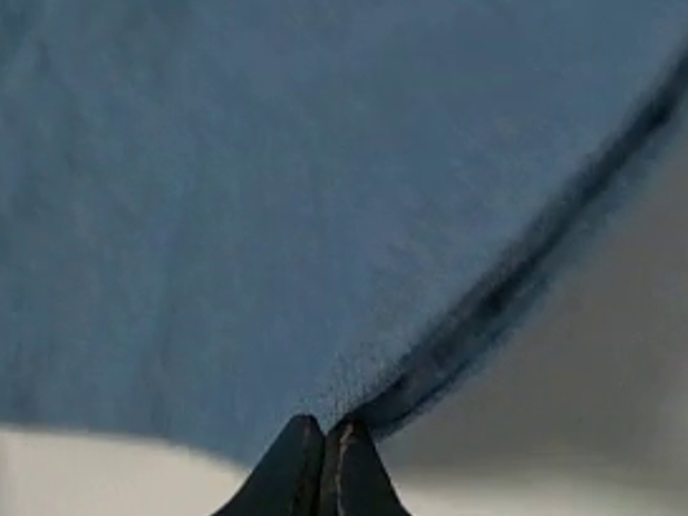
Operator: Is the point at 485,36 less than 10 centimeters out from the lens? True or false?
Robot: false
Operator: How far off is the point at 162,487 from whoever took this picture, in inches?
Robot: 14.7 inches
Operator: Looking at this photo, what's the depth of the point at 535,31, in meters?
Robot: 0.249 meters
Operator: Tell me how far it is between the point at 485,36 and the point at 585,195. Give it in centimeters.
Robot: 5.1 centimeters
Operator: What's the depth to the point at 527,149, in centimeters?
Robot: 24.5 centimeters
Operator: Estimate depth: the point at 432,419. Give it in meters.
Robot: 0.284 meters
